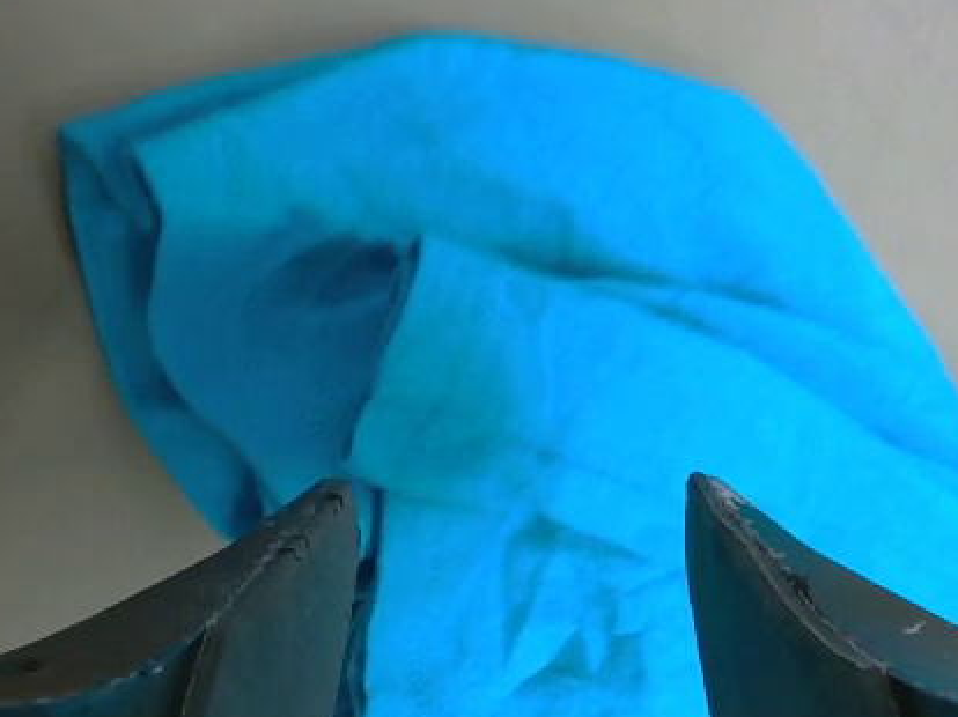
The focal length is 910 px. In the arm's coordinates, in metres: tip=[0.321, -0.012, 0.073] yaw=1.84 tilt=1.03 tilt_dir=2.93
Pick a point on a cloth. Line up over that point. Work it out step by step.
Cloth: at (507, 287)
Going straight down, the gripper lands at: (427, 483)
Gap right in the picture ≈ 0.020 m
Gap up in the picture ≈ 0.038 m
Picture right, in the arm's axes = (cos(yaw), sin(yaw)) = (cos(1.84), sin(1.84)) = (-0.266, 0.964)
Picture up, in the arm's axes = (-sin(yaw), cos(yaw)) = (-0.964, -0.266)
Move = gap right * picture right + gap up * picture up = 0.020 * (-0.266, 0.964) + 0.038 * (-0.964, -0.266) = (-0.042, 0.009) m
Target = tip + move = (0.321, -0.012) + (-0.042, 0.009) = (0.279, -0.003) m
Length of the move = sqrt((-0.042)^2 + 0.009^2) = 0.043 m
Already lined up (within 0.02 m)? 0.043 >= 0.02, so no
